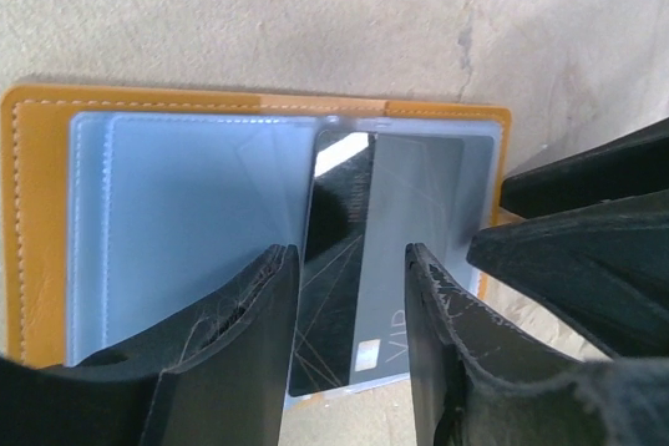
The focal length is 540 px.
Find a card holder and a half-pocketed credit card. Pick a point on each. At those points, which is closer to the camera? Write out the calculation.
Card holder: at (36, 237), depth ~ 12.4 cm
Half-pocketed credit card: at (340, 186), depth ~ 16.2 cm
Depths: 12.4 < 16.2
Closer to the camera: card holder
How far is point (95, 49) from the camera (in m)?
0.12
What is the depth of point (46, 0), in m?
0.12
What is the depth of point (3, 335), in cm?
12.6
